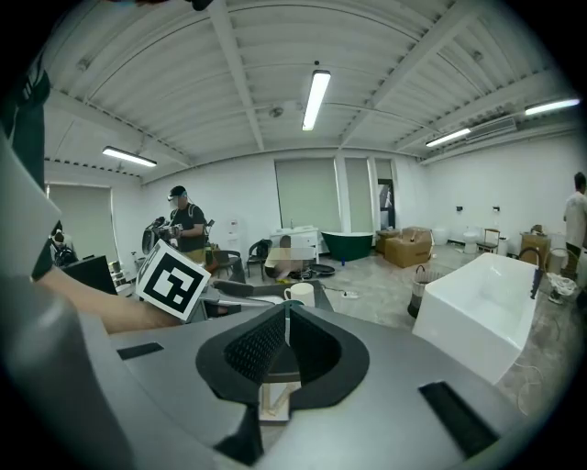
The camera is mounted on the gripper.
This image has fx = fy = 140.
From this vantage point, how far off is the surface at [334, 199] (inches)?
137.3 inches
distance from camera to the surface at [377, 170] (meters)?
3.522 meters
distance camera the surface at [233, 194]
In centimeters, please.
317.6 centimeters
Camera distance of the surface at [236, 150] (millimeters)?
2860 millimeters
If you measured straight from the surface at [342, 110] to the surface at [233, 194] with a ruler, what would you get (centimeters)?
292.2 centimeters
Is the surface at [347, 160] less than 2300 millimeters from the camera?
No
